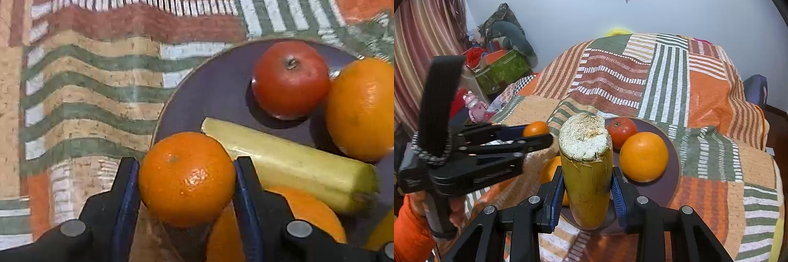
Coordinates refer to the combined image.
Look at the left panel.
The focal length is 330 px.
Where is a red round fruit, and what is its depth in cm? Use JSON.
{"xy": [289, 77], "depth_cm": 18.7}
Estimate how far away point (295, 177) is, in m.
0.16
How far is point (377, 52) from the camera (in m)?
0.25
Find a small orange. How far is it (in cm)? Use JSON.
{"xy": [185, 178], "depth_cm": 10.0}
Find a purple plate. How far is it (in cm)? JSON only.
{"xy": [187, 96], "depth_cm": 20.8}
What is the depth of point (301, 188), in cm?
15.6
